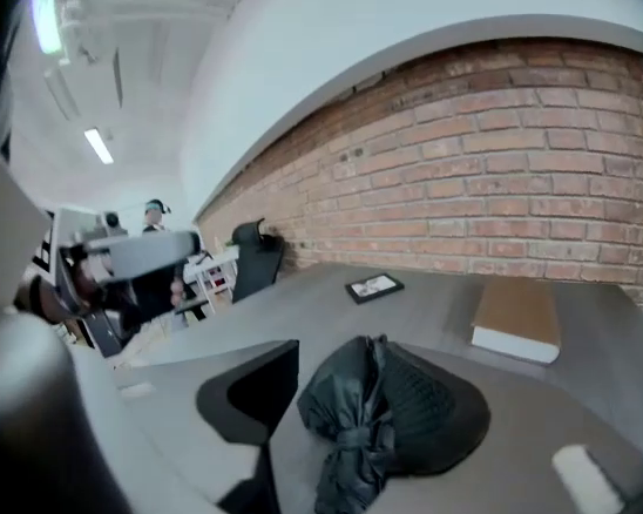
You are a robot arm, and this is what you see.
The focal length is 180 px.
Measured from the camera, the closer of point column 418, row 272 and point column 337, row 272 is point column 418, row 272.
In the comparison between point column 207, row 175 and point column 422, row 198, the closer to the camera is point column 422, row 198.
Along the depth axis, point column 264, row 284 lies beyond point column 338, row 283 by 37.1 centimeters.
